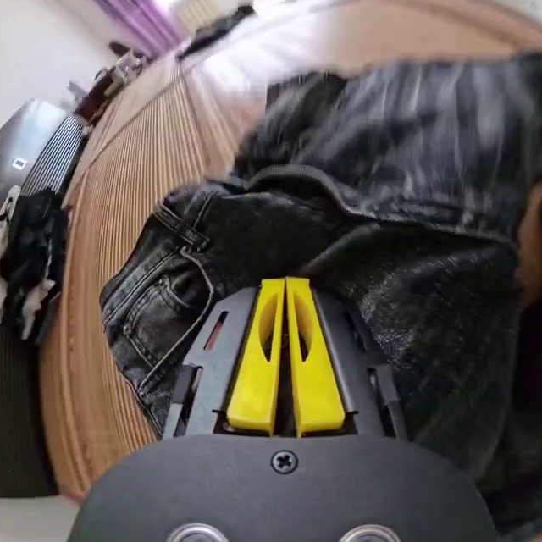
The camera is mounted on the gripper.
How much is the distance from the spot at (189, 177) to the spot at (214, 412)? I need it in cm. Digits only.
36.4
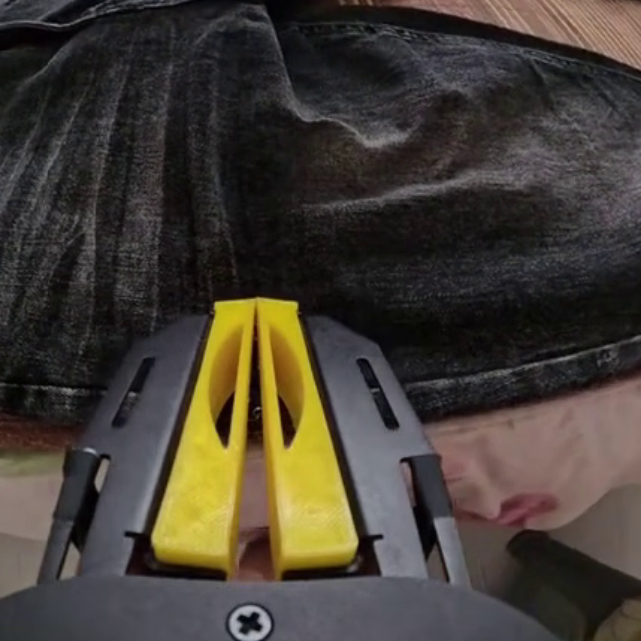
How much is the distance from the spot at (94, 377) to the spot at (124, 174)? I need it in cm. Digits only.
10.7
